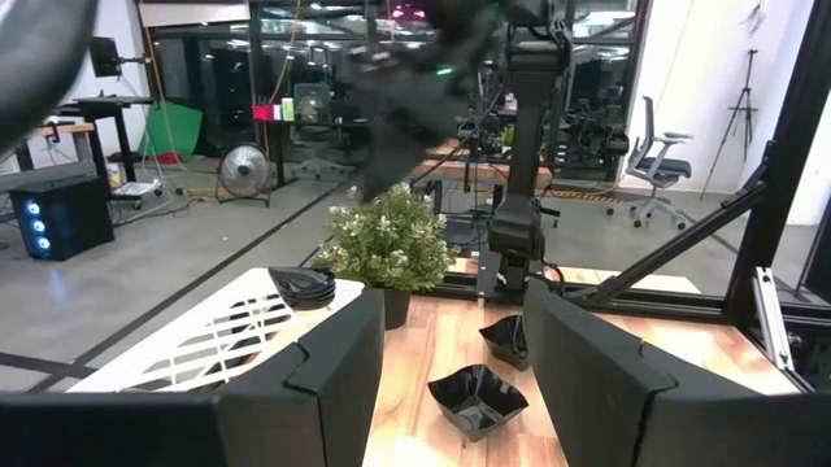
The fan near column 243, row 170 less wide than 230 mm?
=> No
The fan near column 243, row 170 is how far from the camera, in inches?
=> It's roughly 149.2 in from the lens.
